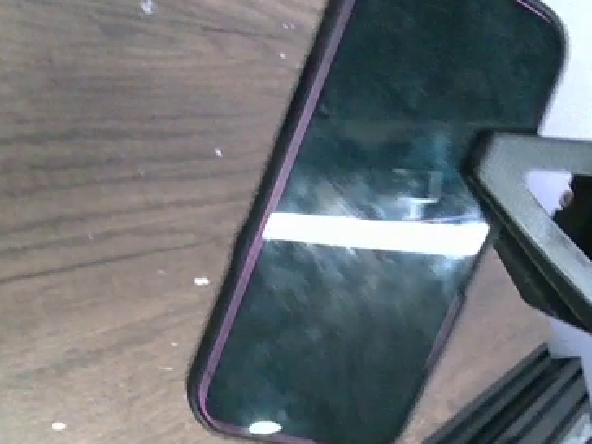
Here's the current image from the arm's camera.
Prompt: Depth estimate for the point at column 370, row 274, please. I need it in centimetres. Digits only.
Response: 18.7

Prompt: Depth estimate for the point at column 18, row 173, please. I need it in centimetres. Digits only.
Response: 27.7

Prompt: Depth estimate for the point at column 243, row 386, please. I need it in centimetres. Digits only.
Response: 18.0

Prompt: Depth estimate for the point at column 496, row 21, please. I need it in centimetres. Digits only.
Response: 18.5

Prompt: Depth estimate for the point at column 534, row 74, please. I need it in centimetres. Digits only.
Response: 19.2

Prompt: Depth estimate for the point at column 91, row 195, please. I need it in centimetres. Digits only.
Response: 30.1

